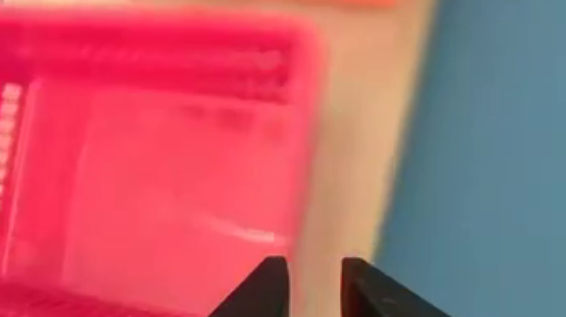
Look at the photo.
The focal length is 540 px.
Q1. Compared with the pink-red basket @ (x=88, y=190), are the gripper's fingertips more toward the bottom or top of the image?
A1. bottom

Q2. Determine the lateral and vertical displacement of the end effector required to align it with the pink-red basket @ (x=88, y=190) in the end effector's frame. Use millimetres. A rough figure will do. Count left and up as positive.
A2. [86, -21]

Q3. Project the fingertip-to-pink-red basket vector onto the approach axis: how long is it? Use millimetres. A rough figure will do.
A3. 119

